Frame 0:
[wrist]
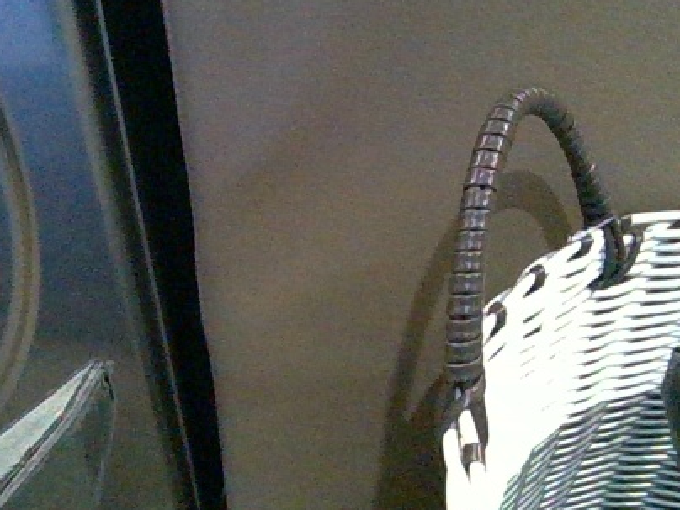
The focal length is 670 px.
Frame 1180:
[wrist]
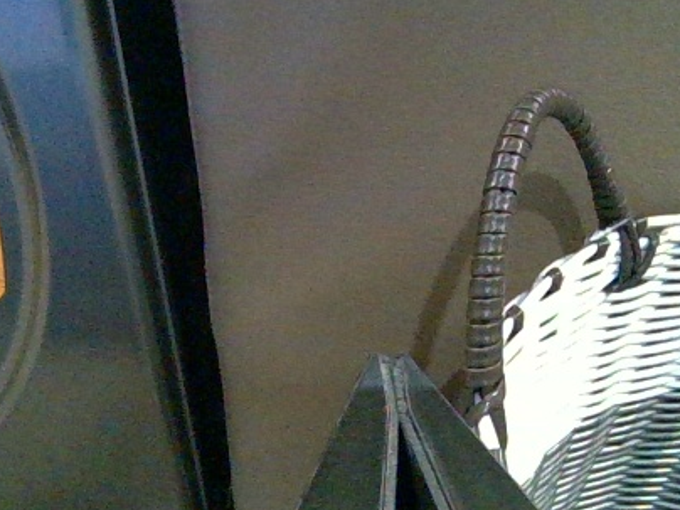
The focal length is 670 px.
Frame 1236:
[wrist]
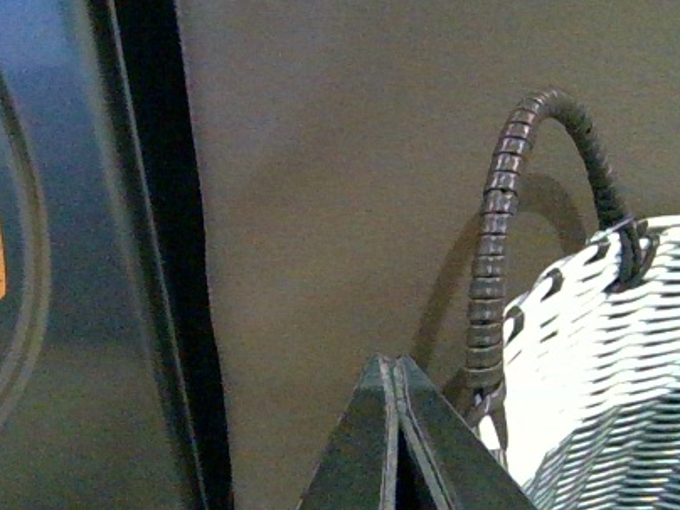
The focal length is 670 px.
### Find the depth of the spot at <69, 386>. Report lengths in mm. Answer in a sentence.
The camera sees the spot at <69, 386> at a depth of 377 millimeters.

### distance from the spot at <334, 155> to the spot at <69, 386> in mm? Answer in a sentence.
Taking depth into account, the spot at <334, 155> and the spot at <69, 386> are 201 millimeters apart.

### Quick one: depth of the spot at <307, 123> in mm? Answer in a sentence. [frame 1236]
The distance from the camera to the spot at <307, 123> is 314 millimeters.

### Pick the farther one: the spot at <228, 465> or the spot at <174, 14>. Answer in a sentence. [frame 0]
Ranking the spot at <228, 465> and the spot at <174, 14> by depth, the farther comes out as the spot at <228, 465>.

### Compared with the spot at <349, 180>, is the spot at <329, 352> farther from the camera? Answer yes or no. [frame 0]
yes

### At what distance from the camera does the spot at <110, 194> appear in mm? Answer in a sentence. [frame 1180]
Measured from the camera, the spot at <110, 194> is 315 millimeters away.

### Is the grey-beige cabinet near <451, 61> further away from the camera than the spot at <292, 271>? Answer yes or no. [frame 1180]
no

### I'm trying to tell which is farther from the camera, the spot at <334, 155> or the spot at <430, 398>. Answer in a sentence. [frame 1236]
Of the spot at <334, 155> and the spot at <430, 398>, the camera is farther from the spot at <334, 155>.

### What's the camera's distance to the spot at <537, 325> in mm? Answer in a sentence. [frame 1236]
The distance from the camera to the spot at <537, 325> is 266 millimeters.

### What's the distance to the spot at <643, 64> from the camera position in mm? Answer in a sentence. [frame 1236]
The range from the camera to the spot at <643, 64> is 296 millimeters.

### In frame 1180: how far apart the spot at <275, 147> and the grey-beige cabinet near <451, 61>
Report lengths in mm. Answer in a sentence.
Measured in 3D, the distance from the spot at <275, 147> to the grey-beige cabinet near <451, 61> is 92 millimeters.

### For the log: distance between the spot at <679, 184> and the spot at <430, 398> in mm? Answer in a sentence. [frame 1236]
The real-world distance between the spot at <679, 184> and the spot at <430, 398> is approximately 286 millimeters.

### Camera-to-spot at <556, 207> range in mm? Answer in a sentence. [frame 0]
The distance from the camera to the spot at <556, 207> comes out to 339 millimeters.

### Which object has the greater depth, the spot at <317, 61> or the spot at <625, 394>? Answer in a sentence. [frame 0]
Between the spot at <625, 394> and the spot at <317, 61>, the one that lies farther from the camera is the spot at <625, 394>.

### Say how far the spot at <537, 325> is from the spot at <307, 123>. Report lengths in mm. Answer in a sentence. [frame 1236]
The real-world distance between the spot at <537, 325> and the spot at <307, 123> is approximately 137 millimeters.

